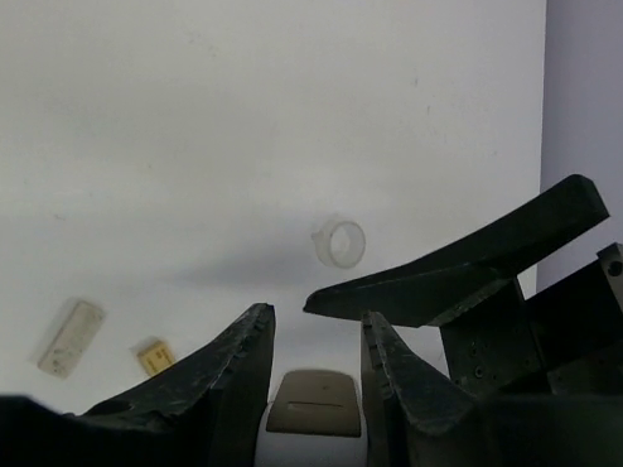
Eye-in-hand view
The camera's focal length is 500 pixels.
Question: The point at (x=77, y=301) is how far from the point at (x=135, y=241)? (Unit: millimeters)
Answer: roughly 61 mm

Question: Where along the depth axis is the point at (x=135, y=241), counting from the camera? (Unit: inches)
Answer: roughly 15.6 in

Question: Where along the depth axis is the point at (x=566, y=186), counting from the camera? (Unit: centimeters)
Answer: roughly 18.8 cm

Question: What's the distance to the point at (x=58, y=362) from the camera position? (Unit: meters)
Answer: roughly 0.356 m

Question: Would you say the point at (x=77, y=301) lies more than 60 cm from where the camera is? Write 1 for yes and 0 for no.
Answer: 0

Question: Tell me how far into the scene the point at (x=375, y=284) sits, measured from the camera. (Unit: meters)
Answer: roughly 0.205 m

